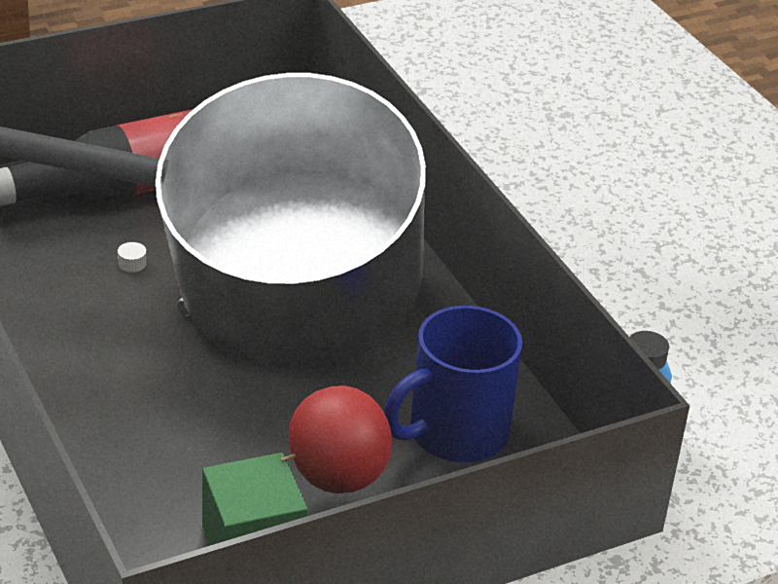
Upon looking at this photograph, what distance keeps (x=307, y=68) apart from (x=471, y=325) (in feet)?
1.392

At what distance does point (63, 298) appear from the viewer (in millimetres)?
1499

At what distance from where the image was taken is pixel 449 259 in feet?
5.092

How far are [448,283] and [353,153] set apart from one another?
0.132 m

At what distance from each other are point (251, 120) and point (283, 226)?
0.090 m

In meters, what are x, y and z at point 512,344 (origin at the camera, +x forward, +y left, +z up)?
(1.373, -0.090, -0.038)

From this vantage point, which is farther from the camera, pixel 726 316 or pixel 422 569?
pixel 726 316

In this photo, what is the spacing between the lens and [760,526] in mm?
1353

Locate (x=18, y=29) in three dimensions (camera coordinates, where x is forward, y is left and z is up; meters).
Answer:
(3.182, 0.621, 0.440)

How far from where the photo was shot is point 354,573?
3.978 feet

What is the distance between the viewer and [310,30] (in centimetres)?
170.0

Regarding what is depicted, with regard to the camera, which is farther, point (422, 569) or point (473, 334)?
point (473, 334)

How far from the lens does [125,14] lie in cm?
340.0

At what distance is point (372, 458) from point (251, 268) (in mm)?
274

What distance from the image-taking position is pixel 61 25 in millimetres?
3355

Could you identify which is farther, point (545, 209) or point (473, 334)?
point (545, 209)

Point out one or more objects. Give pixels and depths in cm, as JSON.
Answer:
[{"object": "mug", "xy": [458, 396], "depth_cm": 134.2}]

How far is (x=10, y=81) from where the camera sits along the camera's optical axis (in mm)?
1590
